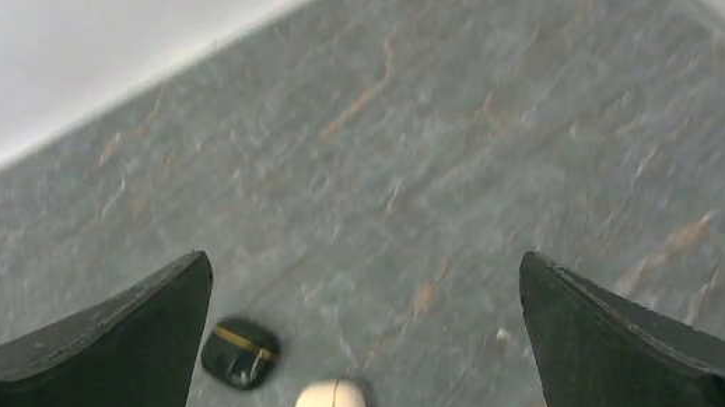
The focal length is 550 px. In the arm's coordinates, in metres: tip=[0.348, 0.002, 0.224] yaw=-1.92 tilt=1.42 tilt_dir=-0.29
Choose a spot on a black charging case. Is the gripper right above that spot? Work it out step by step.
Black charging case: pixel (240, 353)
Spot straight below the gripper: (488, 401)
Error right in the image ~ -0.155 m
Error up in the image ~ 0.035 m
Image right, in the arm's axes = (cos(yaw), sin(yaw)) = (cos(-1.92), sin(-1.92)) = (-0.342, -0.940)
Image up, in the arm's axes = (-sin(yaw), cos(yaw)) = (0.940, -0.342)
Move = error right * image right + error up * image up = -0.155 * (-0.342, -0.940) + 0.035 * (0.940, -0.342) = (0.086, 0.134) m
Goal = tip + move = (0.348, 0.002) + (0.086, 0.134) = (0.434, 0.136) m
Length of the move = sqrt(0.086**2 + 0.134**2) = 0.159 m
Lined up (within 0.02 m)? 0.159 >= 0.02, so no
